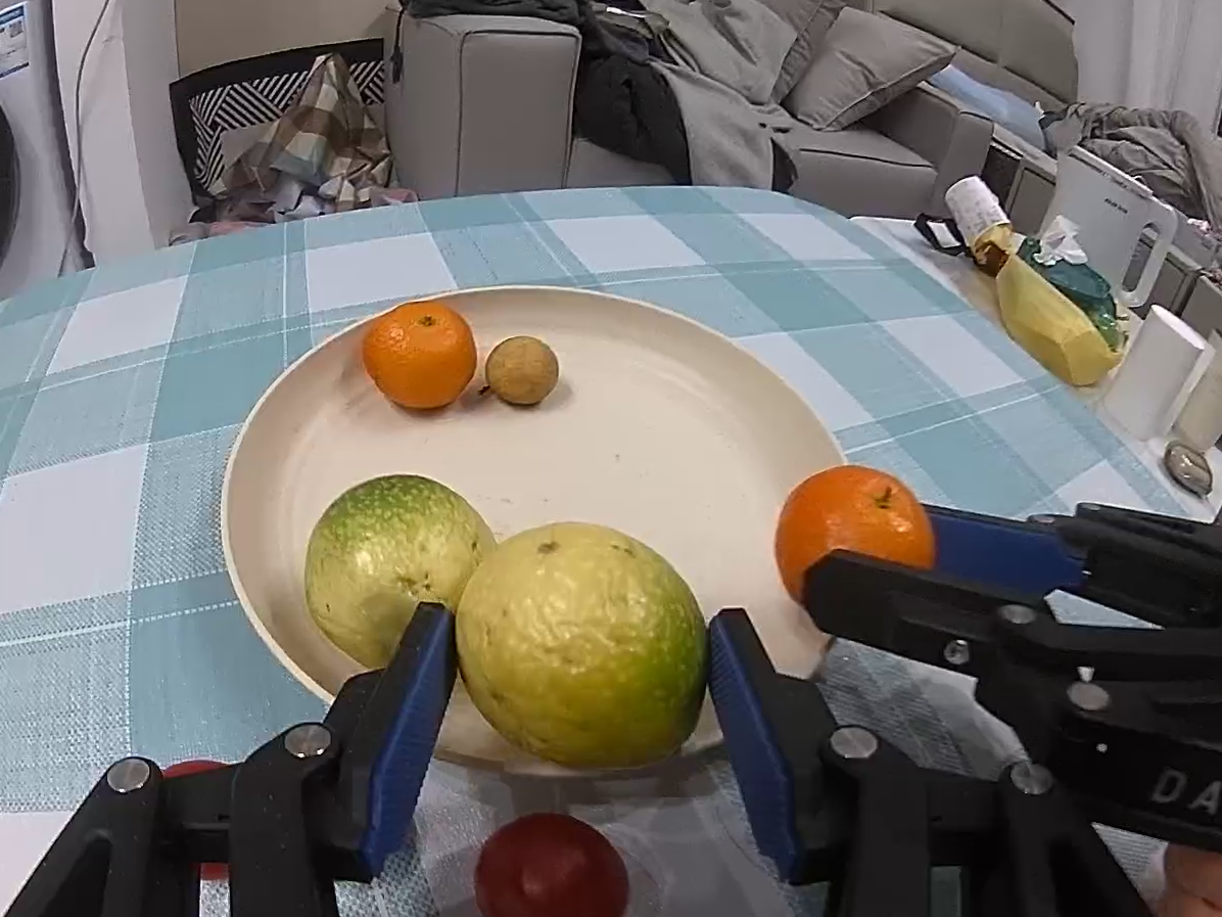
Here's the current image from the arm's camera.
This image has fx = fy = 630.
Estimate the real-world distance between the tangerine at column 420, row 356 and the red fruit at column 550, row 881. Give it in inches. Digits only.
6.5
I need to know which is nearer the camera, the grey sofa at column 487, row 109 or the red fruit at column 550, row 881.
red fruit
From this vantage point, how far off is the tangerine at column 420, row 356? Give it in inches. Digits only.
8.2
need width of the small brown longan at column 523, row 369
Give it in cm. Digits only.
2.7
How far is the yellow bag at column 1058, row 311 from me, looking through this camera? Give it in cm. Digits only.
47.6
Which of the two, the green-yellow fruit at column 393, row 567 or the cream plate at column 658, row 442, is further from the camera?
cream plate
